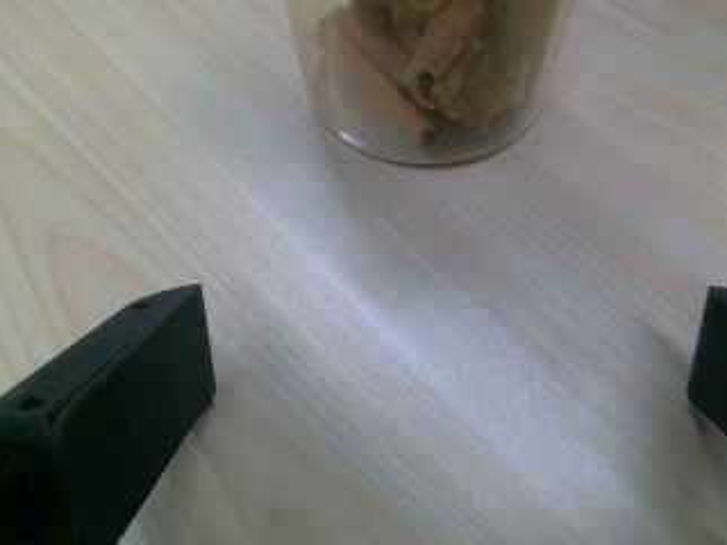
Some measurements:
In camera coordinates, pixel column 521, row 412 has a depth of 9.2 cm.
Measured from the camera, pixel column 348, row 187 is 11.9 cm away.
Comparing how far pixel column 7, row 216 and pixel column 432, row 459 are from the camera, the farther is pixel column 7, row 216.
Of pixel column 12, row 37 and pixel column 503, row 500, the more distant from the viewpoint is pixel column 12, row 37.
The distance separating pixel column 521, row 412 and pixel column 12, row 37 is roughly 17.4 cm.
